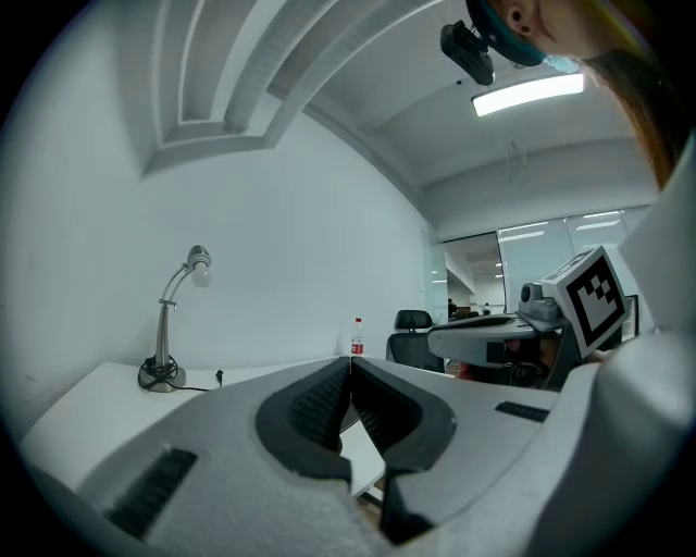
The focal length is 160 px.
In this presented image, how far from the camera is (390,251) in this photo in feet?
4.64

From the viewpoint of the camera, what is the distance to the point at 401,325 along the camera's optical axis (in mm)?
1375

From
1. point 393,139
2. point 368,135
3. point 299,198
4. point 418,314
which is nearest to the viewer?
point 299,198

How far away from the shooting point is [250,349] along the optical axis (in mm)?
601

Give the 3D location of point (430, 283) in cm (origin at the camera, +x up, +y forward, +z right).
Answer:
(-7.3, 201.1, 105.0)

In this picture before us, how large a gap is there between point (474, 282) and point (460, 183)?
287.6 centimetres

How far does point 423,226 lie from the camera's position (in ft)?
6.92

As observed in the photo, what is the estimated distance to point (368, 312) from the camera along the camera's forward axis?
44.52 inches

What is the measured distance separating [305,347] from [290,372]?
30.87 inches

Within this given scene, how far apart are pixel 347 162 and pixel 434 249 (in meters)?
1.75

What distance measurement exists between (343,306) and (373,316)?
307mm

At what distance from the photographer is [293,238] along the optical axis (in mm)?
793

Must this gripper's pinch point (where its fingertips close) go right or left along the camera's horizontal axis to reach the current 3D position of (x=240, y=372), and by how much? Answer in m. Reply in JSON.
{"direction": "left", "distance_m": 0.422}

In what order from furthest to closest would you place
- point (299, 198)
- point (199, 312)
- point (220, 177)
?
1. point (299, 198)
2. point (220, 177)
3. point (199, 312)

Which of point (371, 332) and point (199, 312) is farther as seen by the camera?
point (371, 332)

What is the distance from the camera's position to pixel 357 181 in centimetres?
120.3

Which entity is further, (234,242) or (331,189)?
(331,189)

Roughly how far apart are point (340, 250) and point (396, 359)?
37.10 inches

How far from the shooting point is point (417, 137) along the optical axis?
1.84 meters

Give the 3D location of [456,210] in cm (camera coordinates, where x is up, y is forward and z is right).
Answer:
(114.2, 238.5, 180.8)

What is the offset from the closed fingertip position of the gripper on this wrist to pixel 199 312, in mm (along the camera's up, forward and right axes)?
(-79, 376, -573)

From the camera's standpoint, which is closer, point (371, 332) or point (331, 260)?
point (331, 260)

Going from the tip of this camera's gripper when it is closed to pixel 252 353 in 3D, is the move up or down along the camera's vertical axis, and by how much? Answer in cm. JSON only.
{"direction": "down", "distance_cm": 26.8}

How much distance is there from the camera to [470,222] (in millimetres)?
2229

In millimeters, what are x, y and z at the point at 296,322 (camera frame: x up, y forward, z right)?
(-218, 763, -258)

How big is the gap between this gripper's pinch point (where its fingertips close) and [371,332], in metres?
1.09

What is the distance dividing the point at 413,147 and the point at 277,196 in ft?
7.93
